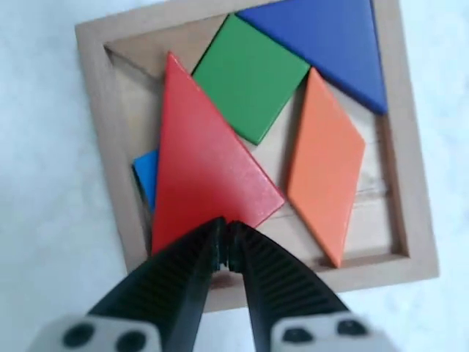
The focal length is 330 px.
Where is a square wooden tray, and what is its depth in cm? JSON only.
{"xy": [91, 103], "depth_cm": 13.6}
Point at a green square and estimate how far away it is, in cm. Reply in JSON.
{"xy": [249, 73], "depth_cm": 12.7}
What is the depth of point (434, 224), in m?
0.138
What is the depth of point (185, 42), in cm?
13.2
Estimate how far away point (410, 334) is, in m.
0.141
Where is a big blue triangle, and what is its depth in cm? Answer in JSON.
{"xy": [330, 40], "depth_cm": 12.6}
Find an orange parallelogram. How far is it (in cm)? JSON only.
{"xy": [326, 165], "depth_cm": 12.9}
